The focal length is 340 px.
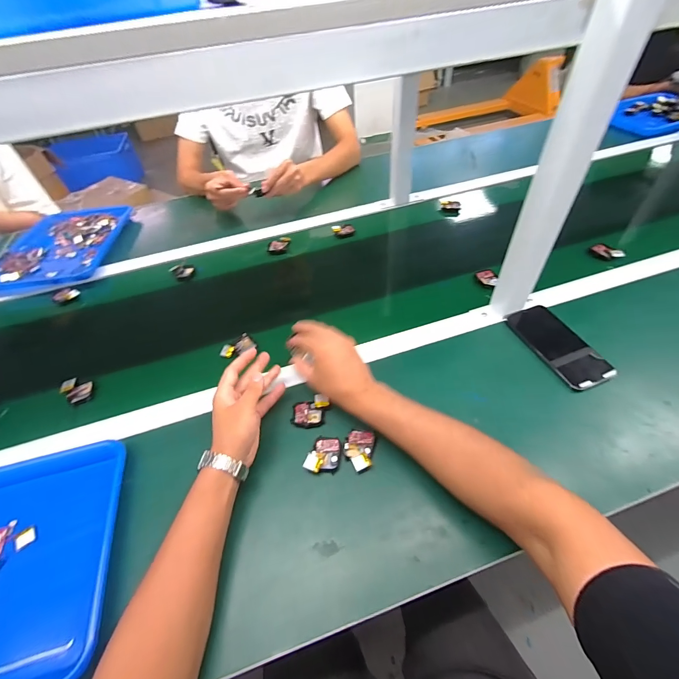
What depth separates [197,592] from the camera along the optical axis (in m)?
0.331

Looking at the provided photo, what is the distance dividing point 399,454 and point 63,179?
252.0 centimetres

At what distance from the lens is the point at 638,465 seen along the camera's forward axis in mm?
409

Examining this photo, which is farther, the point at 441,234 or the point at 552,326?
the point at 441,234

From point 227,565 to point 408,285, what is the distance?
2.852ft

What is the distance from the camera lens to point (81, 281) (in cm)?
71.3

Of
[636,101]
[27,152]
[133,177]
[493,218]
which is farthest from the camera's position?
[133,177]

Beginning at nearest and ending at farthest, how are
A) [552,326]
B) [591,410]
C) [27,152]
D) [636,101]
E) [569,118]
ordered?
[569,118] < [591,410] < [552,326] < [636,101] < [27,152]

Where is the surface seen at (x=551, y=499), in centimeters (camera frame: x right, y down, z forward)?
(19.0, 14.3, 30.6)

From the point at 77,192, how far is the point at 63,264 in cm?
167.4

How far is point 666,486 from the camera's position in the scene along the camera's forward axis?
38.8cm

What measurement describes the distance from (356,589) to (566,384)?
0.391 m

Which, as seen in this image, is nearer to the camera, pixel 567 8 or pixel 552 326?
pixel 567 8

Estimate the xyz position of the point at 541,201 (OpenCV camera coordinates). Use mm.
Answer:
(260, -177, 438)

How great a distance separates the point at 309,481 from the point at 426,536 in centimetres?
14.9

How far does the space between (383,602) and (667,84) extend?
5.195 ft

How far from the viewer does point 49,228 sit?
86.4 centimetres

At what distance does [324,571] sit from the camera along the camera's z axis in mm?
370

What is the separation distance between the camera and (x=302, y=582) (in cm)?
36.3

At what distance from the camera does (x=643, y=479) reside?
1.310 feet

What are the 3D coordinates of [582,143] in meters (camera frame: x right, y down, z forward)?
(0.267, -0.215, 0.374)

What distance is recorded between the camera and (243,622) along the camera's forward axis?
0.338 m
